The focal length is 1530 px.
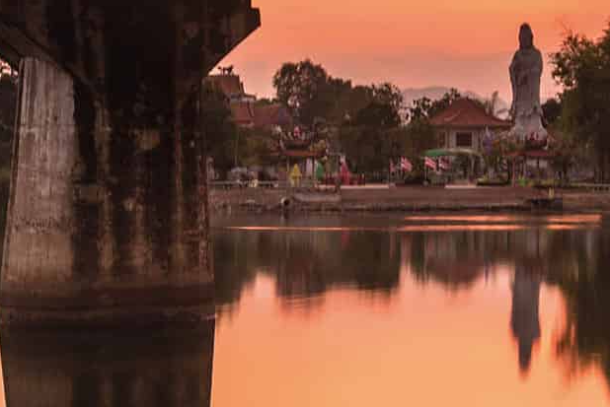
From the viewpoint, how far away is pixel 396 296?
65245 millimetres

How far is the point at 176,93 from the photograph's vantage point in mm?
46676

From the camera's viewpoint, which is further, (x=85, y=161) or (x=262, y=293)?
(x=262, y=293)

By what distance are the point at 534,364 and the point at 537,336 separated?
248 inches

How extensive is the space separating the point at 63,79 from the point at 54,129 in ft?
5.13

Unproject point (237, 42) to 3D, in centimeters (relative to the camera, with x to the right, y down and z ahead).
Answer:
(-207, -494, 4686)

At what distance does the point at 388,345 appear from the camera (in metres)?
50.6

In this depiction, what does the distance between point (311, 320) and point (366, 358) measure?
30.8 ft

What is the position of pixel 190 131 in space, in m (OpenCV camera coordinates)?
(-3.50, -2.21, 46.92)

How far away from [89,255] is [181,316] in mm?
3411

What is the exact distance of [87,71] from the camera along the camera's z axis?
148ft

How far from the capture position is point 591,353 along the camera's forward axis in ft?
161

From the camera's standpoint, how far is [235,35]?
154 ft

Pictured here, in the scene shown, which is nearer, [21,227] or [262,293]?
[21,227]

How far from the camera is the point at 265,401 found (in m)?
39.9

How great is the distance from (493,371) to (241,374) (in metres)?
7.68

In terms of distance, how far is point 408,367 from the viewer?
46.0 m

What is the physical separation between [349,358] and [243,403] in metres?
8.61

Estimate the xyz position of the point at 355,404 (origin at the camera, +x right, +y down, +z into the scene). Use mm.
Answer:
(1287, 5142, 39677)

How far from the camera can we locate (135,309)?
149 feet

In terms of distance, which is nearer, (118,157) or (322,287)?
(118,157)
